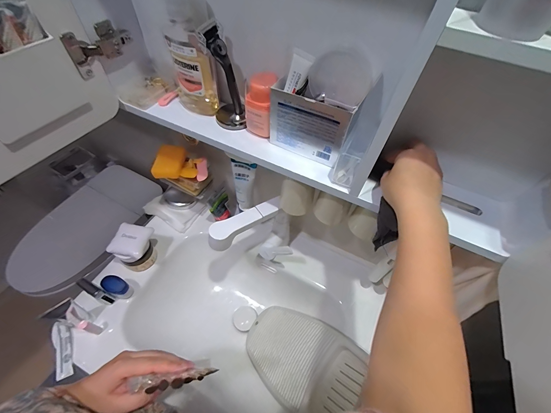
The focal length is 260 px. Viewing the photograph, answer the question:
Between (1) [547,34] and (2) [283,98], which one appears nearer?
(1) [547,34]

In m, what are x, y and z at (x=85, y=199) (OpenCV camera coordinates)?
(-0.952, -0.036, 1.281)

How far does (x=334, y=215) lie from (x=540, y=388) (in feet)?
1.019

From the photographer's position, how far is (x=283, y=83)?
360 millimetres

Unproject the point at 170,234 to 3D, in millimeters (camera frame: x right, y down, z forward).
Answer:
(-294, 79, 714)

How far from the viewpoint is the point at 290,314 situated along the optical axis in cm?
65.1

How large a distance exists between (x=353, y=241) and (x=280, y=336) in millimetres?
294

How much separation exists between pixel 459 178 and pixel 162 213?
27.42 inches

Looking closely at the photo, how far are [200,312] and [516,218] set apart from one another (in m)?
0.692

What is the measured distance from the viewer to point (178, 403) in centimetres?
50.0

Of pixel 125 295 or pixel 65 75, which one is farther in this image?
pixel 125 295

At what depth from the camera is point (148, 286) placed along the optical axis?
644 millimetres

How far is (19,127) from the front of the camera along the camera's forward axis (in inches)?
17.18

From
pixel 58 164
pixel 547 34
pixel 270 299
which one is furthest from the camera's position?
pixel 58 164

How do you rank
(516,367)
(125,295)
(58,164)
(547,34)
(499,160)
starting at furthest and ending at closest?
(58,164) → (125,295) → (499,160) → (516,367) → (547,34)

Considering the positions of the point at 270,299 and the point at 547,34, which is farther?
the point at 270,299

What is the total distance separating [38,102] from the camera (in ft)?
1.361

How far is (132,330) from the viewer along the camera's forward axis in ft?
1.972

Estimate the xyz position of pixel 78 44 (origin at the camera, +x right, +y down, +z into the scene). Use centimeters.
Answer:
(-29.1, -23.9, 37.7)

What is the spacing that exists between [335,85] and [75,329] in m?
0.707

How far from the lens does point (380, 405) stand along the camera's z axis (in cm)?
21.8

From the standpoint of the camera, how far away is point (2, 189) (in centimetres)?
171.6

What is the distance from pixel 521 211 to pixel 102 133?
155.9cm
